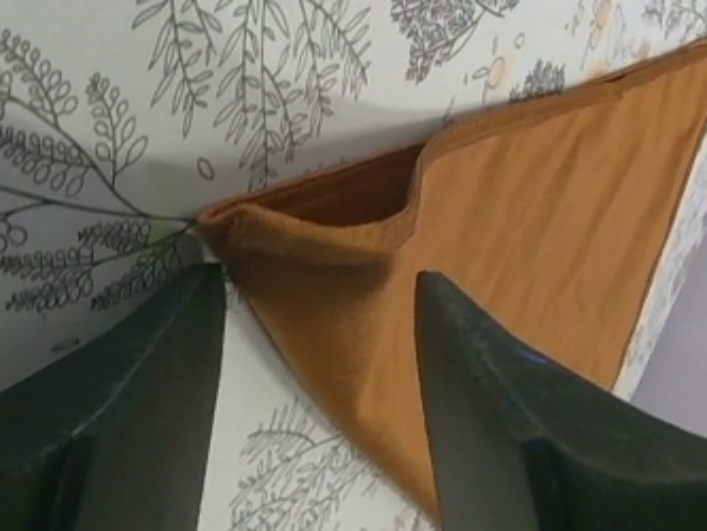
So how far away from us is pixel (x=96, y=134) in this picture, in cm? Somewhere near 11.6 centimetres.
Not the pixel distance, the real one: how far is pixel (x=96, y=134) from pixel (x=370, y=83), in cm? That's roughly 7.2 centimetres.
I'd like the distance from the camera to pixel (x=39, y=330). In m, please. Approximately 0.122 metres.
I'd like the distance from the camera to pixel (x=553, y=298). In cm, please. About 36.6 centimetres from the camera.
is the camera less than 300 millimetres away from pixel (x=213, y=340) yep
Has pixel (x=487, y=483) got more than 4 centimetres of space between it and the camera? yep
